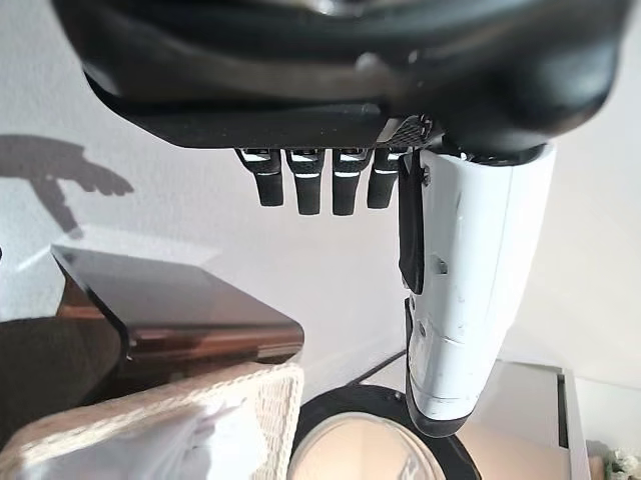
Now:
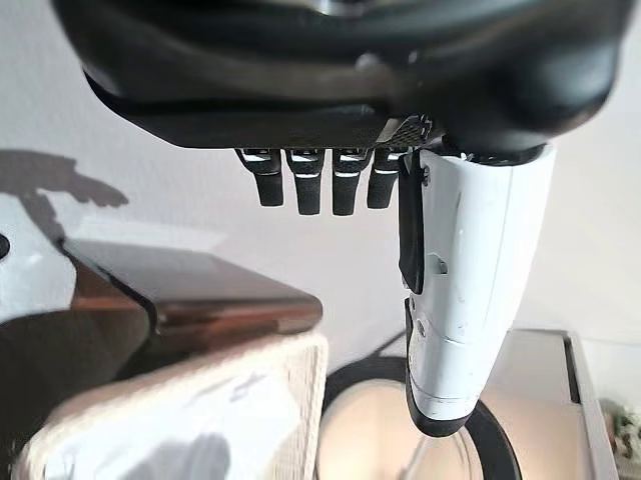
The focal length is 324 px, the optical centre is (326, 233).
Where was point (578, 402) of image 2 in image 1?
[565, 446]
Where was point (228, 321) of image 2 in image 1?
[204, 347]
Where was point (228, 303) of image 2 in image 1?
[206, 328]
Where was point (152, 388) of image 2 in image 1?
[116, 417]
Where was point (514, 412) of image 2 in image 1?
[498, 451]
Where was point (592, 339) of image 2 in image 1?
[586, 378]
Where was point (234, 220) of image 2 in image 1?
[229, 235]
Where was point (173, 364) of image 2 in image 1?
[143, 390]
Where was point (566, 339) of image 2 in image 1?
[560, 376]
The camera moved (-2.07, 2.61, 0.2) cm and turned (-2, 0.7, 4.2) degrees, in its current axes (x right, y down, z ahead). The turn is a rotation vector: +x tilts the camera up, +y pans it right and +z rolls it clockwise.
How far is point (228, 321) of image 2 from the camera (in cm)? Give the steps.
In image 1: (204, 347)
Lens distortion: small
Without the rotation = (204, 347) rotated by (2, -0.7, -4.2) degrees = (209, 344)
Disparity in y = 344 - 321 = 23 px
Pixels from centre = 344 - 233 = 111 px
Depth = (focal length * move down - pixels from centre * move ahead) / disparity = (324 * 2.61 - 111 * 0.2) / 23 = (845.64 - 22.2) / 23 = 823.44 / 23 = 35.8 cm
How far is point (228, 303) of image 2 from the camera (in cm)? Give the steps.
In image 1: (206, 328)
Lens distortion: small
Without the rotation = (206, 328) rotated by (2, -0.7, -4.2) degrees = (210, 325)
Disparity in y = 325 - 303 = 22 px
Pixels from centre = 325 - 233 = 92 px
Depth = (focal length * move down - pixels from centre * move ahead) / disparity = (324 * 2.61 - 92 * 0.2) / 22 = (845.64 - 18.4) / 22 = 827.24 / 22 = 37.6 cm
